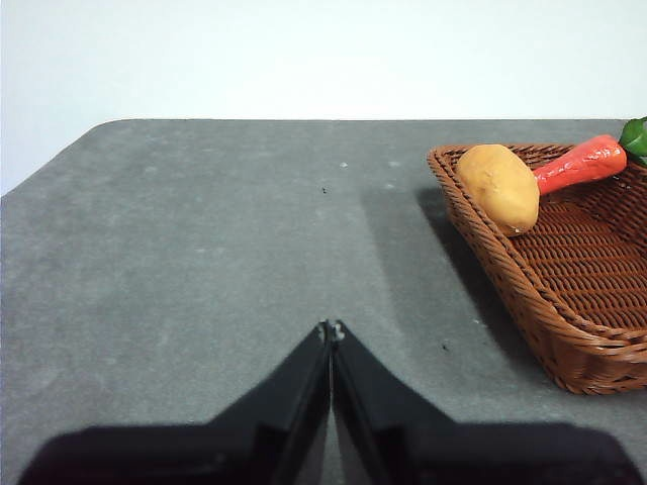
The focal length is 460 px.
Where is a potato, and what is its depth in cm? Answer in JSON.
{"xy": [497, 179], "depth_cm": 37.3}
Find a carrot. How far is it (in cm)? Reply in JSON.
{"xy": [596, 159], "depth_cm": 41.8}
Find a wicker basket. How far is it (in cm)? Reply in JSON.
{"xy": [569, 278], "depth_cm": 35.2}
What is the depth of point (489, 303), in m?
0.342
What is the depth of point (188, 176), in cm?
52.9
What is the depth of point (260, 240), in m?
0.410
